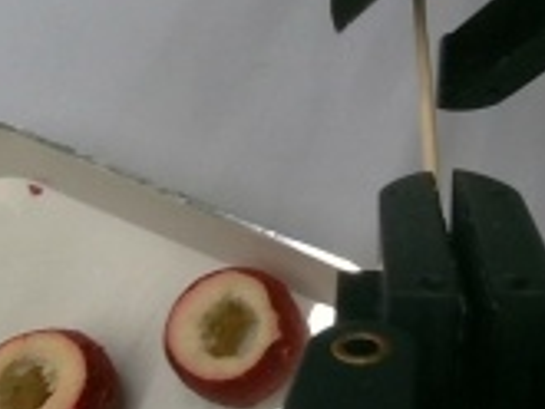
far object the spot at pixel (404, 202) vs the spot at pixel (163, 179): The spot at pixel (163, 179).
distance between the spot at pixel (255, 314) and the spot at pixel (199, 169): 5cm.
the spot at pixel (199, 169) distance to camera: 20cm.
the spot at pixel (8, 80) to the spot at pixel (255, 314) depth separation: 6cm.
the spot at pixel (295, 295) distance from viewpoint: 18cm.
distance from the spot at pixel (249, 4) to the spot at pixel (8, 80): 8cm.
